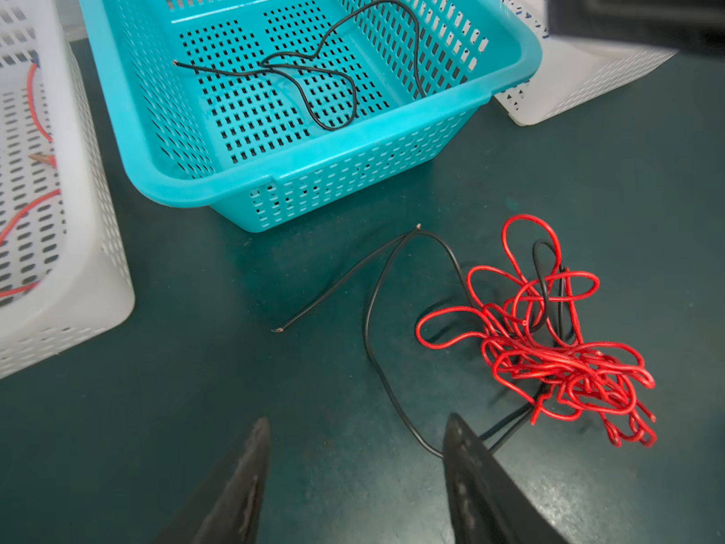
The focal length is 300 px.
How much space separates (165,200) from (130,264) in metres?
0.134

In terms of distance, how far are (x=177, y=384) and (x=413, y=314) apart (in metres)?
0.173

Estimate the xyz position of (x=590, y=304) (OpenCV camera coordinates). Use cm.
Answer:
(18.3, 2.4, 25.1)

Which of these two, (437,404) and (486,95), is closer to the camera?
(486,95)

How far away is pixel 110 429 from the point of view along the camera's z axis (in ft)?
0.637

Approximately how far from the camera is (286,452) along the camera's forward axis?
0.198 m

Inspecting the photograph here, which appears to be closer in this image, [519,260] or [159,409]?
[159,409]

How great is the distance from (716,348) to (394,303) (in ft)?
0.821

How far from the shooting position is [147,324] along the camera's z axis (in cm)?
21.9

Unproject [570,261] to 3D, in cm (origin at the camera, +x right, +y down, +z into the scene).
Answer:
(17.7, -0.9, 26.4)

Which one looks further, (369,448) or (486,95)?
(369,448)

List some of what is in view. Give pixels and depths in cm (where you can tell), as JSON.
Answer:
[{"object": "loose black wire", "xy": [372, 307]}, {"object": "mat", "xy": [137, 424], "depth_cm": 19.6}]

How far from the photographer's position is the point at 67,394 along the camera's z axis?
199 mm

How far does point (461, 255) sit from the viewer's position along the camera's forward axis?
0.259 m

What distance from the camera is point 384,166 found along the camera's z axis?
0.792 ft

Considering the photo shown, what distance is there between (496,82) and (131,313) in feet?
0.944

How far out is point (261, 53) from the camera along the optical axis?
332 millimetres

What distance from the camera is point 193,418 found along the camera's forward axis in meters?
0.200
